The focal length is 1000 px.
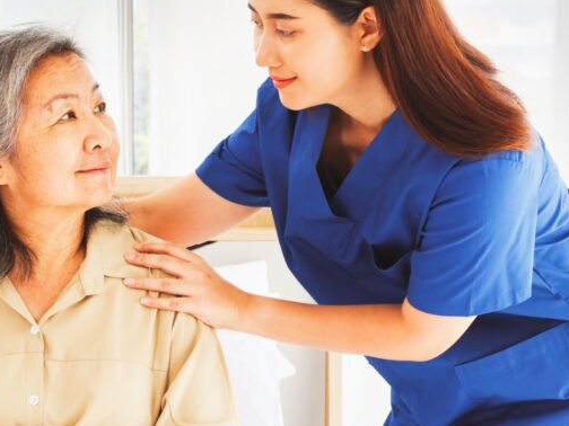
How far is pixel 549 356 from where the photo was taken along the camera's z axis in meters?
1.61

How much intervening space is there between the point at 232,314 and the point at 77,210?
0.29 meters

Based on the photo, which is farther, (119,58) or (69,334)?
(119,58)

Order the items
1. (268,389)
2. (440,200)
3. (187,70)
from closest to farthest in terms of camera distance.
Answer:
(440,200) < (268,389) < (187,70)

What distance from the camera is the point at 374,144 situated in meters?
1.51

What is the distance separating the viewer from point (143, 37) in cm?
251

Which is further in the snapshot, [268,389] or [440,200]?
[268,389]

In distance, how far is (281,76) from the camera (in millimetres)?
1432

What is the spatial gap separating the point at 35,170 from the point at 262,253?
3.05ft

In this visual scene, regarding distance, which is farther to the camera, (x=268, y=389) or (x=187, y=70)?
(x=187, y=70)

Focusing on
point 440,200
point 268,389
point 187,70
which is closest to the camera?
point 440,200

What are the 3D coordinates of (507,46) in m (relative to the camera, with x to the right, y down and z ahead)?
(0.57, -0.43, 2.66)

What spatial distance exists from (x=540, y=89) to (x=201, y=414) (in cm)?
154

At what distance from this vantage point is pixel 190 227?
1.83m

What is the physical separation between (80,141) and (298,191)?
0.36 meters

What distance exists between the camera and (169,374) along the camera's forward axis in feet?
5.08

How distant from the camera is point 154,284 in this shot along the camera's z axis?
5.03 feet

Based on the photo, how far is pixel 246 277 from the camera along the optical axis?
2200 mm

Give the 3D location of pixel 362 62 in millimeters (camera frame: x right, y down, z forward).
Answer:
(110, -214, 1450)

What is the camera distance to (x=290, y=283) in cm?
234

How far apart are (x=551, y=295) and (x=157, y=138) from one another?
3.95 ft

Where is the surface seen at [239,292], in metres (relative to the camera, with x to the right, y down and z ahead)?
(-0.07, 0.12, 1.56)

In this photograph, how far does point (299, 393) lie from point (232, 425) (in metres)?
0.82
